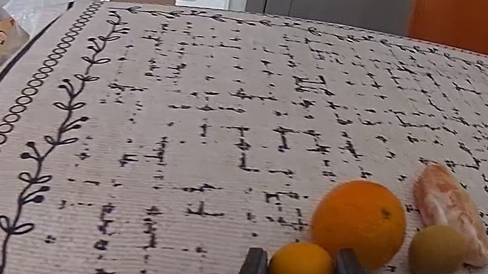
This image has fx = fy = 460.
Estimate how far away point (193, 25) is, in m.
0.40
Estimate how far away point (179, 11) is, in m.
0.42
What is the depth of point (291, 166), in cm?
25.0
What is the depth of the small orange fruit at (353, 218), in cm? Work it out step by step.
True size ≈ 4.0 cm
Edge pixels: (318, 203), (403, 240)
Size in pixels = √((403 - 318)² + (240 - 203)²) = 93 px
Distance = focal length × true size / size in pixels = 460 × 4.0 / 93 = 19.8 cm
